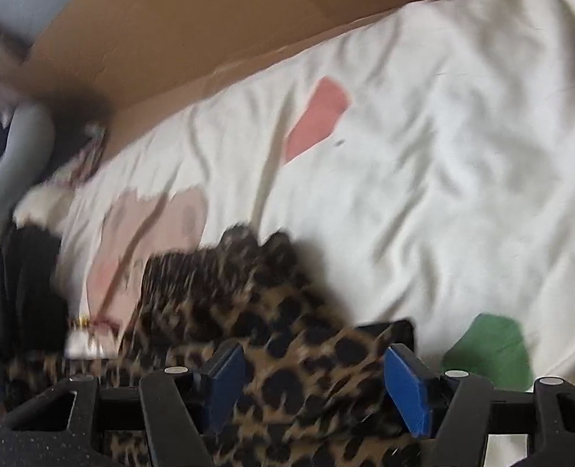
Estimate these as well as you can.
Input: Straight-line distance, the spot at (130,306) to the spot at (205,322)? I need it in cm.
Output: 18.1
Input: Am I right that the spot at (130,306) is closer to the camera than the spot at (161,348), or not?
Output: No
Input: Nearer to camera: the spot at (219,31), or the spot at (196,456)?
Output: spot at (196,456)
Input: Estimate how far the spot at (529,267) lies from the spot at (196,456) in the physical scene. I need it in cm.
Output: 19.8
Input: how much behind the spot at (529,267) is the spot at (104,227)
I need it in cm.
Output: 32.9
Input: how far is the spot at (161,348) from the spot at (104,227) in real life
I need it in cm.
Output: 28.7
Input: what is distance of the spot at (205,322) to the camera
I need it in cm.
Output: 28.4
